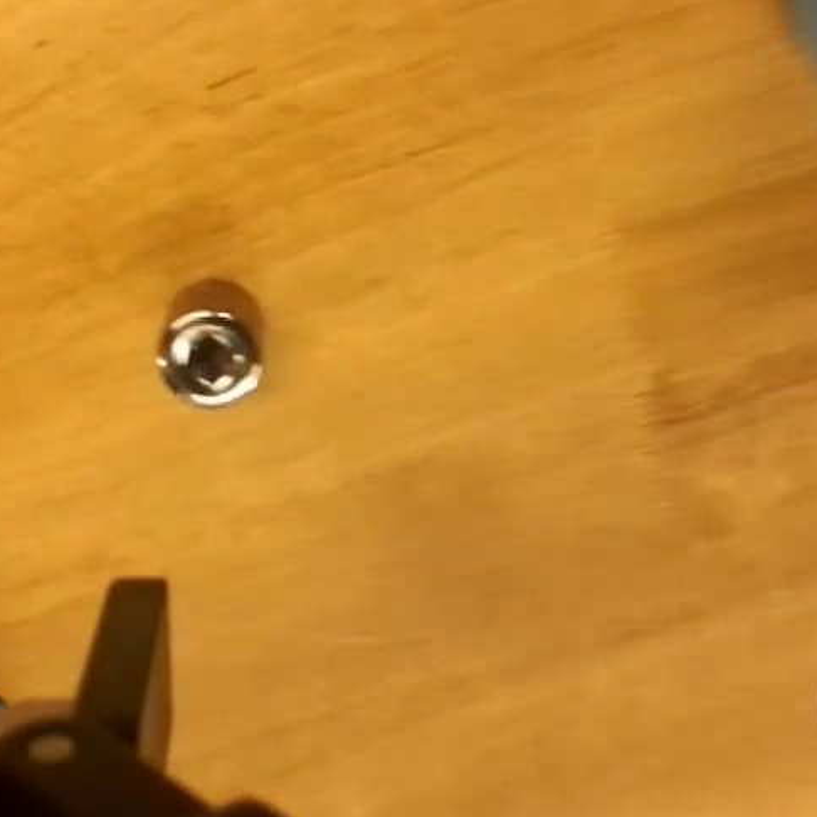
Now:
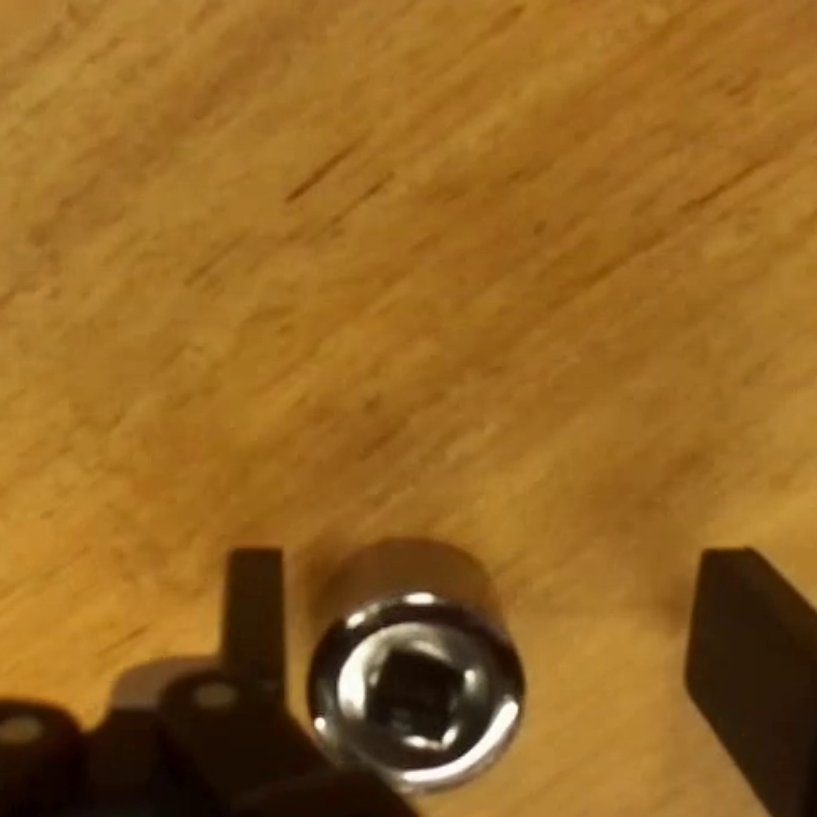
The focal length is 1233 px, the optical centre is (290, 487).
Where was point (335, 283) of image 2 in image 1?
[221, 138]
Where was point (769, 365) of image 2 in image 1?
[422, 244]
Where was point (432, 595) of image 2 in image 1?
[226, 314]
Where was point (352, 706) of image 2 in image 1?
[175, 356]
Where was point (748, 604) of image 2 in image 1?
on the gripper
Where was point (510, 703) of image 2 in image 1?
[248, 374]
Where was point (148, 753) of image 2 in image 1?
on the gripper
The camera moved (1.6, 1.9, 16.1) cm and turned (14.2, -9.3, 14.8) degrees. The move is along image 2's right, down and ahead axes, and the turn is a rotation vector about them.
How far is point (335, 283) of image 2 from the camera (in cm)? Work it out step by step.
Match in image 1: (221, 138)
Lens distortion: small
Corrected for the turn = (221, 138) rotated by (-14.2, 9.3, -14.8) degrees = (374, 452)
Shift in y = 452 - 283 = 169 px
Pixels from centre = 452 - 487 = -35 px
Depth = (focal length * move down - pixels from centre * move ahead) / shift = (1233 * 1.9 - (-35) * 16.1) / 169 = (2342.7 - (-563.5)) / 169 = 2906.2 / 169 = 17.2 cm
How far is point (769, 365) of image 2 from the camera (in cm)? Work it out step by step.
Match in image 1: (422, 244)
Lens distortion: small
Corrected for the turn = (422, 244) rotated by (-14.2, 9.3, -14.8) degrees = (595, 496)
Shift in x = 595 - 769 = -174 px
Pixels from centre = 595 - 290 = 305 px
Depth = (focal length * move right - pixels from centre * move ahead) / shift = (1233 * 1.6 - 305 * 16.1) / (-174) = (1972.8 - 4910.5) / (-174) = -2937.7 / (-174) = 16.9 cm
